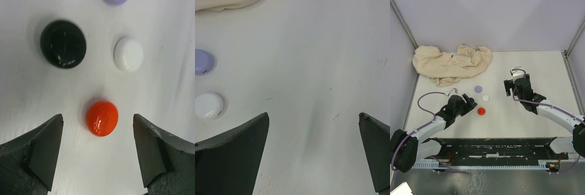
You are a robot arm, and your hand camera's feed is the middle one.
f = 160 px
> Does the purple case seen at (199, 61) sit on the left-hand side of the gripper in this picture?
yes
